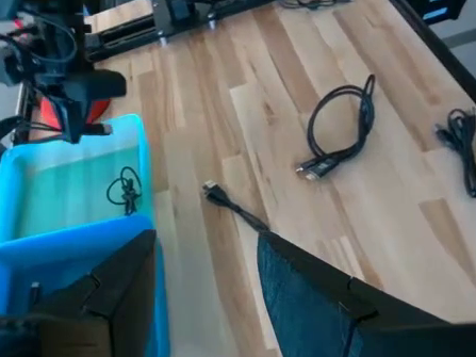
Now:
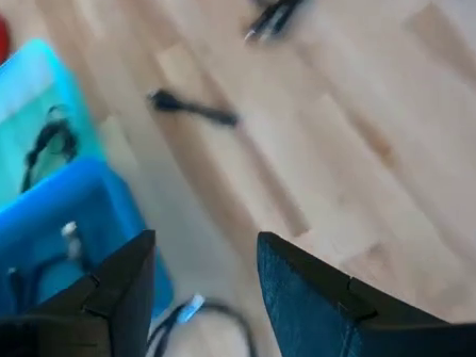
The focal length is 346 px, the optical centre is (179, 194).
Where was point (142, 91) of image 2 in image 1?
[201, 180]
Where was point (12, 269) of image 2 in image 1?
[36, 283]
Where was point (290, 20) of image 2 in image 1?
[332, 172]
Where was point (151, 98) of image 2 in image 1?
[207, 189]
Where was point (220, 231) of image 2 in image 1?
[228, 316]
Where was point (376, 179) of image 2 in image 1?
hidden
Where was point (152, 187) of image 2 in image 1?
[182, 259]
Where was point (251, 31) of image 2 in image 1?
[301, 168]
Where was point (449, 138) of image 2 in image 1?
[437, 306]
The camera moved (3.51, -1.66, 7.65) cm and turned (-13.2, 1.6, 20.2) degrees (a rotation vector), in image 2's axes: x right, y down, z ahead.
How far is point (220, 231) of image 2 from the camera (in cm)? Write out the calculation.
In image 1: (228, 316)
Lens distortion: small
With the camera's turn undone = (228, 316) rotated by (13.2, -1.6, -20.2) degrees = (240, 212)
Parallax in x = 240 − 220 = 20 px
Pixels from centre = 240 − 179 = 61 px
Depth = (focal length × move right − pixels from centre × move ahead) / parallax = (346 × 3.51 − 61 × 7.65) / 20 = (1214.46 − 466.65) / 20 = 747.81 / 20 = 37.4 cm
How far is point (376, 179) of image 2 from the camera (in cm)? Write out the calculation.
In image 1: hidden, so can't triangulate
Depth by eye ≈ 33.1 cm
